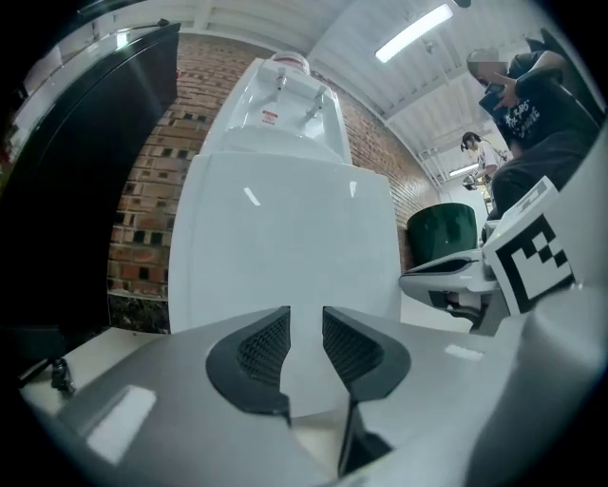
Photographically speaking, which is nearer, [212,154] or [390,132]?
[212,154]

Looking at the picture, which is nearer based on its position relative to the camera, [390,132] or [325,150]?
[325,150]

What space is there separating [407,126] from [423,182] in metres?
1.172

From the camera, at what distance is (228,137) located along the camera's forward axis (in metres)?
0.167

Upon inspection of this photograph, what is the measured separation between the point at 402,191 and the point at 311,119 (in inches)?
65.72

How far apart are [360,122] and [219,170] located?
1.831 metres

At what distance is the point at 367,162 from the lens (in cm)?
113.2

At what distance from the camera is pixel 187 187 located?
13.6 cm

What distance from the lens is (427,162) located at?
2.595 metres

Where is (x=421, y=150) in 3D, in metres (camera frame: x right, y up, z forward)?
(2.699, 2.090, 2.452)

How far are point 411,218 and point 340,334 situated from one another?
1532mm

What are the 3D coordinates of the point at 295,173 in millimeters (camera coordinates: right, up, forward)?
(-11, 83, 168)

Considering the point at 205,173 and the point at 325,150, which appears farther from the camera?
the point at 325,150

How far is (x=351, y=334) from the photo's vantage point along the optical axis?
0.244 feet

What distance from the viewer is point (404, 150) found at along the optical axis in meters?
2.033

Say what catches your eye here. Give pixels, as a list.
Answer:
- door [286,239]

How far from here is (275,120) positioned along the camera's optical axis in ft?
0.821

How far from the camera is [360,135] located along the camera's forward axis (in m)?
1.189
